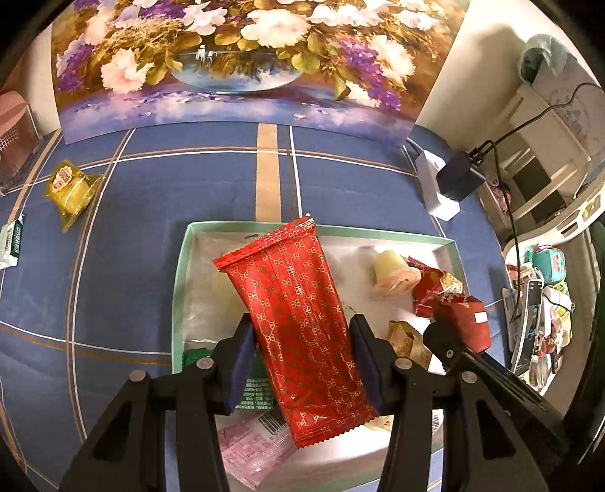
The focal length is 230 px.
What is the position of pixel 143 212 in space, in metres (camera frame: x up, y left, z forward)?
(0.049, 0.164, 0.197)

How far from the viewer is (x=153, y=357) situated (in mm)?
153

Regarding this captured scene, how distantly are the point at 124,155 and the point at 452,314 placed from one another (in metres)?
0.391

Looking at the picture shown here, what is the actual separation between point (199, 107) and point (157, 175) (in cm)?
11.7

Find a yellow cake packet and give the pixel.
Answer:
(70, 187)

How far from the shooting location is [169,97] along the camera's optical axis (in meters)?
0.217

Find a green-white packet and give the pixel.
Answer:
(11,242)

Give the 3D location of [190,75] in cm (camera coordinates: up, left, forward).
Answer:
(23.5, 14.1, 20.1)

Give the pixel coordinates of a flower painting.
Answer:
(235, 64)

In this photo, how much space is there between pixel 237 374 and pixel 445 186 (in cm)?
32.6

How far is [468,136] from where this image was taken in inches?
16.27

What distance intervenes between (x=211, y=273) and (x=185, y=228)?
0.057 m

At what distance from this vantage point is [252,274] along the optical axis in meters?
0.113

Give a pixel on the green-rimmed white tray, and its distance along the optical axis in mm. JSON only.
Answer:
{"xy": [177, 287], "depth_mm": 154}

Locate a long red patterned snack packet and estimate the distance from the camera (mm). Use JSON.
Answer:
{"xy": [298, 333], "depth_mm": 106}

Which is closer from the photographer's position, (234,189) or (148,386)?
(148,386)

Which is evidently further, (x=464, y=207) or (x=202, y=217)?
(x=464, y=207)

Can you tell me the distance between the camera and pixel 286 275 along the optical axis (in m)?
0.114

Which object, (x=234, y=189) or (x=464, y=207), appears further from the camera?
(x=464, y=207)

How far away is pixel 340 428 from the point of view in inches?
3.74

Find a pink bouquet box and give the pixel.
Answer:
(14, 125)

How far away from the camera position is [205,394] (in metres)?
0.061

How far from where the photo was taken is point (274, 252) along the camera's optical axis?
11.7 centimetres
